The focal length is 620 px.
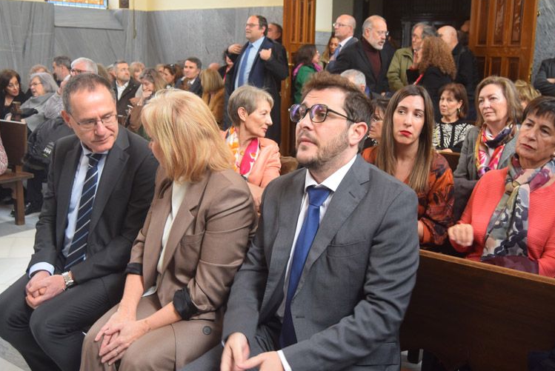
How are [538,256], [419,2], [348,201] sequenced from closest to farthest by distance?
1. [348,201]
2. [538,256]
3. [419,2]

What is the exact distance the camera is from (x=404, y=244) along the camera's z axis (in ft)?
6.44

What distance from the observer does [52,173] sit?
293 cm

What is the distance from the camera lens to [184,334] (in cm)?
225

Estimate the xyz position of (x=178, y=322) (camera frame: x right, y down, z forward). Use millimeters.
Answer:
(-370, 514, 2320)

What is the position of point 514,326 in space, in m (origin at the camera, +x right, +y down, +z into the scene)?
(0.78, 0.46, 2.04)

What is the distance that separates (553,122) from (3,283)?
3570 mm

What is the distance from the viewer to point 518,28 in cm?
653

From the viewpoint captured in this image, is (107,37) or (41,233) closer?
(41,233)

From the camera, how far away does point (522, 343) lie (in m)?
2.03

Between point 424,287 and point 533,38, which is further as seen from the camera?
point 533,38

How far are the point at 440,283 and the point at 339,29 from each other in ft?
15.7

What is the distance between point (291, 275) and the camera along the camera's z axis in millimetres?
2056

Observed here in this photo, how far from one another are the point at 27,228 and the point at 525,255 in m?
4.43

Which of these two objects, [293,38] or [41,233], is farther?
[293,38]

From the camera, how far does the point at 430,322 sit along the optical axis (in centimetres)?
225

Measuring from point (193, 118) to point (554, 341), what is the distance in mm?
1478

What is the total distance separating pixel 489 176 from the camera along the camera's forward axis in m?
2.83

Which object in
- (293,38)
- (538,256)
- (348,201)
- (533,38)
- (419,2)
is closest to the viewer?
(348,201)

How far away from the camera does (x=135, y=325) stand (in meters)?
2.28

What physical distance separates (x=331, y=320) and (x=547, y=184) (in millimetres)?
1182

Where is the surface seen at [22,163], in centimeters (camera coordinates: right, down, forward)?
(-237, -21, 571)

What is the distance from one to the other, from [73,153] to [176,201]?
716 millimetres
